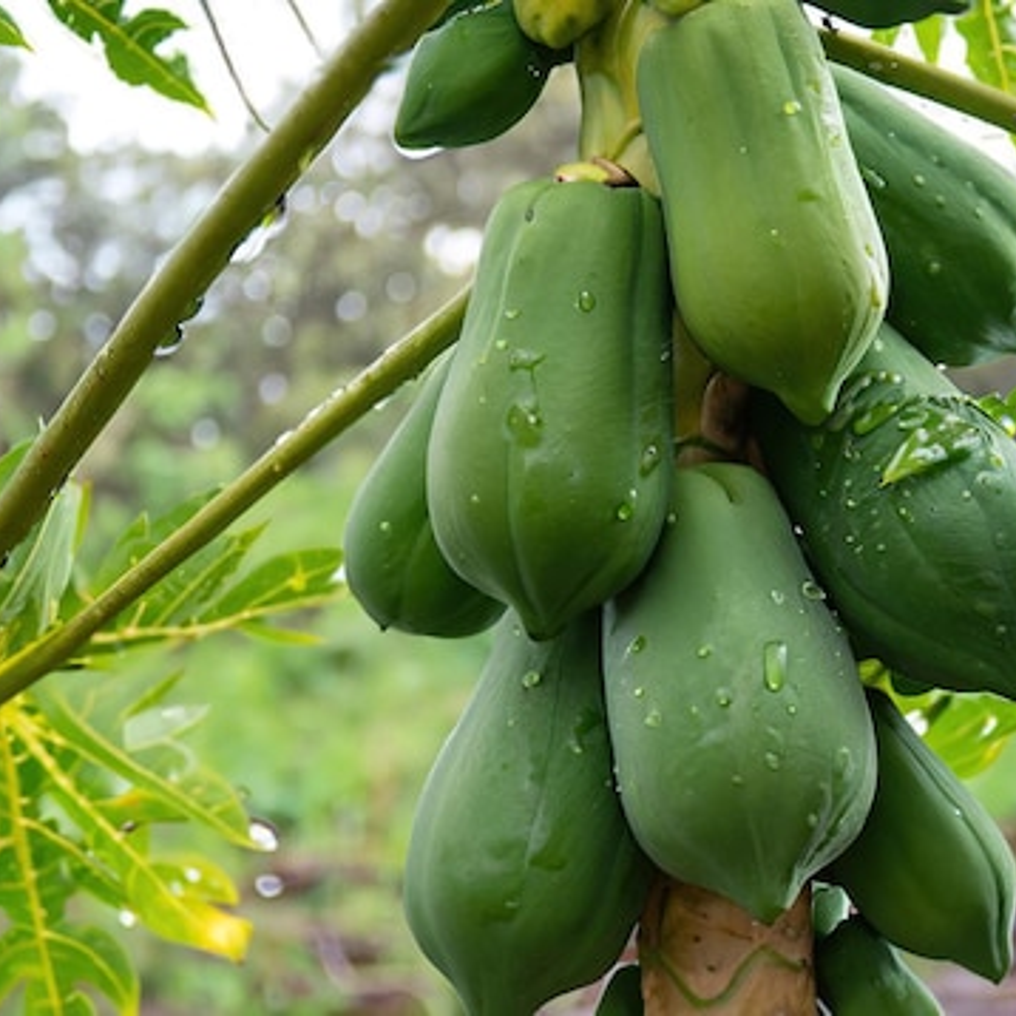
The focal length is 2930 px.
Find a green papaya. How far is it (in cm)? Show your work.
Location: (557, 401)
Edge pixels: (529, 634), (580, 185)
Size in the image = sqrt((580 - 529)**2 + (634 - 185)**2) = 452 px
True size ~ 17.2 cm
Distance = focal length * true size / size in the image = 2930 * 17.2 / 452 = 111.5 cm
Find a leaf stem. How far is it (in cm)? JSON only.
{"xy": [197, 523], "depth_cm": 133.4}
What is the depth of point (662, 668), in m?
1.09
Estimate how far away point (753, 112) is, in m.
1.13
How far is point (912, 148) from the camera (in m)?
1.23
